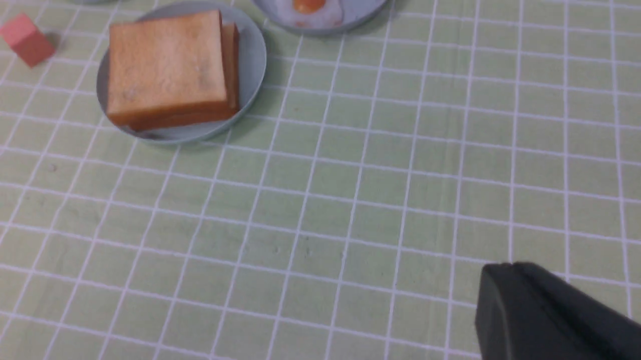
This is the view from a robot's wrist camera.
Locate a plate with one point. Not visible? Then just say "missing". x=250, y=55
The surface at x=473, y=308 is how far from the camera? about 38.4 cm
